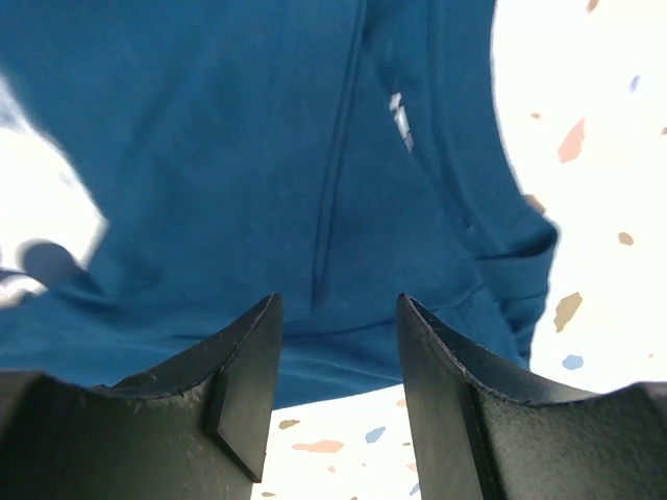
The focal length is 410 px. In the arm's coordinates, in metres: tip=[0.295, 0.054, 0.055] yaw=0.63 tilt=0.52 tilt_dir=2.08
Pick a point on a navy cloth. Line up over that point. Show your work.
Navy cloth: pixel (227, 130)
Where the gripper would land: (332, 261)
Error right in the picture ~ -0.041 m
Error up in the picture ~ 0.059 m
Picture right, in the arm's axes = (cos(yaw), sin(yaw)) = (cos(0.63), sin(0.63)) = (0.808, 0.589)
Picture up, in the arm's axes = (-sin(yaw), cos(yaw)) = (-0.589, 0.808)
Move = error right * picture right + error up * picture up = -0.041 * (0.808, 0.589) + 0.059 * (-0.589, 0.808) = (-0.068, 0.024) m
Target = tip + move = (0.295, 0.054) + (-0.068, 0.024) = (0.227, 0.078) m
Length of the move = sqrt((-0.068)**2 + 0.024**2) = 0.072 m
Already lined up (within 0.02 m)? 0.072 >= 0.02, so no
